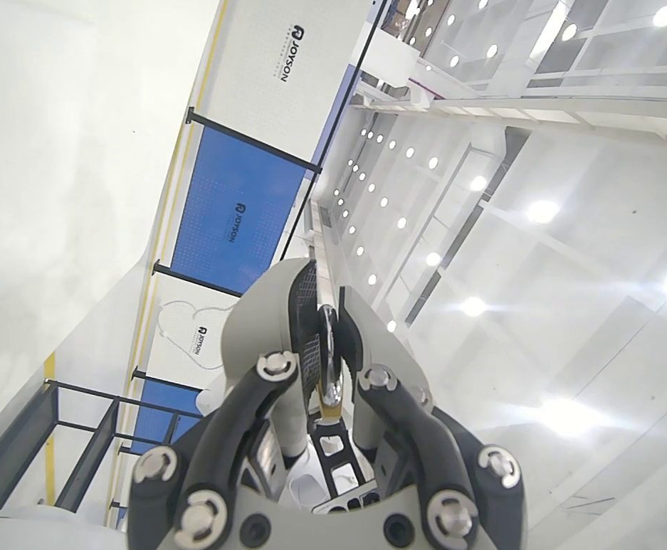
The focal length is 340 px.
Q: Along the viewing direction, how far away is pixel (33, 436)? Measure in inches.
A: Pixel (33, 436) sits about 70.4 in away.
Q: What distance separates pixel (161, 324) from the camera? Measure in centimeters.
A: Looks like 396.9 cm.
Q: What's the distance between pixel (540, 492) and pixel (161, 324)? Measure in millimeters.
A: Just about 6780 mm.
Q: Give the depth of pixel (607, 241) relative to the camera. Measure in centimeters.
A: About 611.6 cm.
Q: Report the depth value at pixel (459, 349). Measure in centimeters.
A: Estimated at 837.1 cm.
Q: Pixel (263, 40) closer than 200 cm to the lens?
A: Nope
